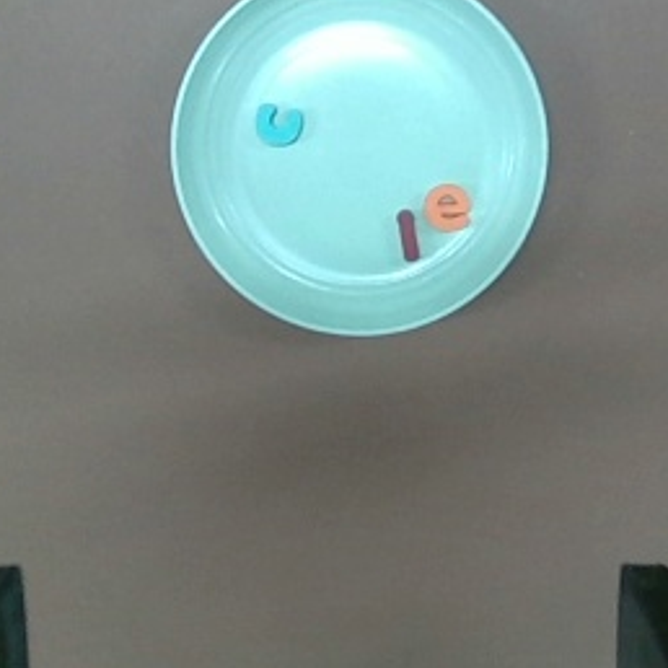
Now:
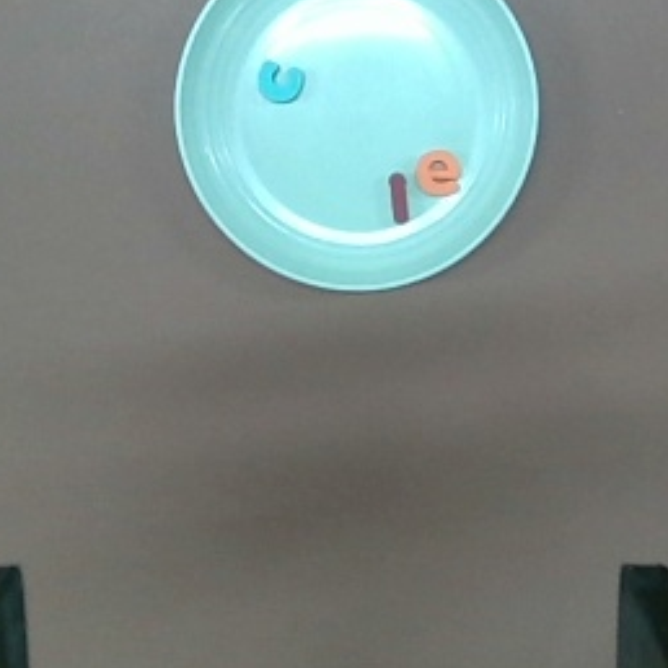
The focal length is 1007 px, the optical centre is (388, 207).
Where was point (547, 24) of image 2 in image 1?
[551, 47]
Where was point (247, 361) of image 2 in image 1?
[262, 409]
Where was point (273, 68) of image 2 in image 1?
[270, 111]
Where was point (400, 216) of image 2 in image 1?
[410, 255]
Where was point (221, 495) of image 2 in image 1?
[245, 546]
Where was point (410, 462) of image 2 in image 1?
[435, 501]
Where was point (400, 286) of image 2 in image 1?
[416, 327]
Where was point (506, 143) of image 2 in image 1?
[516, 174]
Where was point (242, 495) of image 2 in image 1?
[266, 545]
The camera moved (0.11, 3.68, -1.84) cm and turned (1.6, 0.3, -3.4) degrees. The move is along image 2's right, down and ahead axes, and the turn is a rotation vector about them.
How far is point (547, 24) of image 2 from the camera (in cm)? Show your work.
Same point in image 1: (551, 47)
Lens distortion: small
With the camera's turn undone = (551, 47) rotated by (-1.6, -0.3, 3.4) degrees = (553, 86)
Parallax in y = 86 − 24 = 62 px
Pixels from centre = 86 − 207 = -121 px
Depth = (focal length × move down − pixels from centre × move ahead) ÷ parallax = (1007 × 3.68 − (-121) × (-1.84)) ÷ 62 = (3705.76 − 222.64) ÷ 62 = 3483.12 ÷ 62 = 56.2 cm
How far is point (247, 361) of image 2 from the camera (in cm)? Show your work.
Same point in image 1: (262, 409)
Lens distortion: small
With the camera's turn undone = (262, 409) rotated by (-1.6, -0.3, 3.4) degrees = (243, 431)
Parallax in y = 431 − 361 = 70 px
Pixels from centre = 431 − 207 = 224 px
Depth = (focal length × move down − pixels from centre × move ahead) ÷ parallax = (1007 × 3.68 − 224 × (-1.84)) ÷ 70 = (3705.76 − (-412.16)) ÷ 70 = 4117.92 ÷ 70 = 58.8 cm
